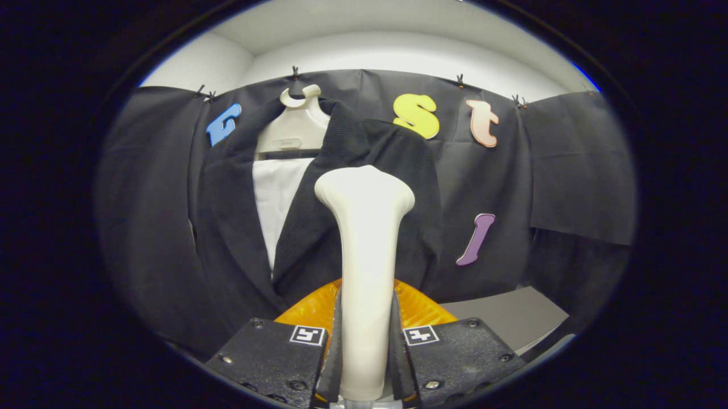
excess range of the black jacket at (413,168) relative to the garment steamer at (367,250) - 13 centimeters
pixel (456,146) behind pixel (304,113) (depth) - 43 centimeters
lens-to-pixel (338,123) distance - 22 centimeters
